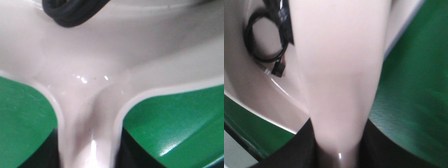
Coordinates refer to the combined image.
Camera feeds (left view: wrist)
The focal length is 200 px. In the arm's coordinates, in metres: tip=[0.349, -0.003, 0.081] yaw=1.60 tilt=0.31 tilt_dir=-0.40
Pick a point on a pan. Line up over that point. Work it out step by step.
Pan: pixel (85, 61)
Spot straight below the gripper: (87, 139)
Error right in the image ~ -0.005 m
Error up in the image ~ 0.039 m
Image right, in the arm's axes = (cos(yaw), sin(yaw)) = (cos(1.60), sin(1.60)) = (-0.029, 1.000)
Image up, in the arm's axes = (-sin(yaw), cos(yaw)) = (-1.000, -0.029)
Move = error right * image right + error up * image up = -0.005 * (-0.029, 1.000) + 0.039 * (-1.000, -0.029) = (-0.039, -0.006) m
Goal = tip + move = (0.349, -0.003) + (-0.039, -0.006) = (0.310, -0.009) m
Length of the move = sqrt((-0.039)**2 + (-0.006)**2) = 0.039 m
Lined up before the move (within 0.02 m)? 0.039 >= 0.02, so no
